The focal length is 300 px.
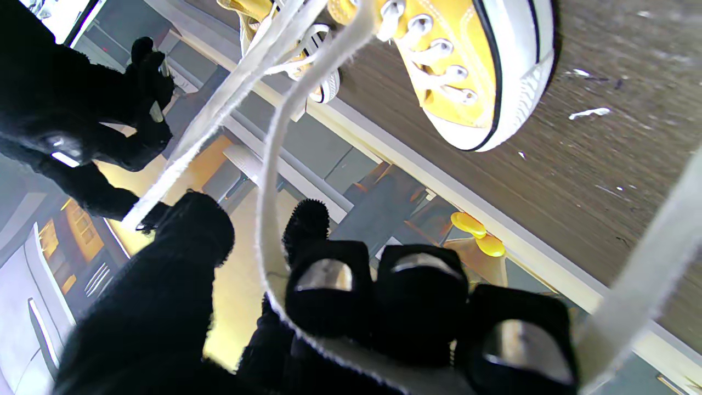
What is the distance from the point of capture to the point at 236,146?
623 millimetres

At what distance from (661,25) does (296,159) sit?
0.51 m

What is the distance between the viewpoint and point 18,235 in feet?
2.56

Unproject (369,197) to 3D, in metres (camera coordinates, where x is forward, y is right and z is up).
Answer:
(0.516, 0.050, 0.027)

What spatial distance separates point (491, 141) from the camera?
0.661 ft

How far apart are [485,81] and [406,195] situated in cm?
34.4

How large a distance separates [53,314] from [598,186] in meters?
1.00

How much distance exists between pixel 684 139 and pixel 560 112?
6.2 centimetres

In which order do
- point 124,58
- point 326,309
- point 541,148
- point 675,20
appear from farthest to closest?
point 124,58 > point 541,148 > point 675,20 > point 326,309

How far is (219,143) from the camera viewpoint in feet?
2.10

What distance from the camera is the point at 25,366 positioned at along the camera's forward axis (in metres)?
0.68

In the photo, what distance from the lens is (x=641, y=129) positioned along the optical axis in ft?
0.52

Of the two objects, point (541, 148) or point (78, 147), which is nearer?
point (78, 147)

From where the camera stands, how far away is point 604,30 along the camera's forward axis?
0.13 meters

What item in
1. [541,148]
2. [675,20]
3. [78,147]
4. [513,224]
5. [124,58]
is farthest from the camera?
[124,58]

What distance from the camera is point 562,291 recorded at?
0.40 metres

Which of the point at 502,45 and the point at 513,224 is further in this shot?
the point at 513,224

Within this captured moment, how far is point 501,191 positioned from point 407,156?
16.9 centimetres

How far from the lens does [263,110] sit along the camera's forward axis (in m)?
0.62

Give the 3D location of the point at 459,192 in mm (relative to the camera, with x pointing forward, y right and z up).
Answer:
(454, 181, 30)

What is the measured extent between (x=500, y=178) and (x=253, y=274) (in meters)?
0.44

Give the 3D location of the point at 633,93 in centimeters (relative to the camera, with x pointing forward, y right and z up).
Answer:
(14.5, 14.5, 5.9)
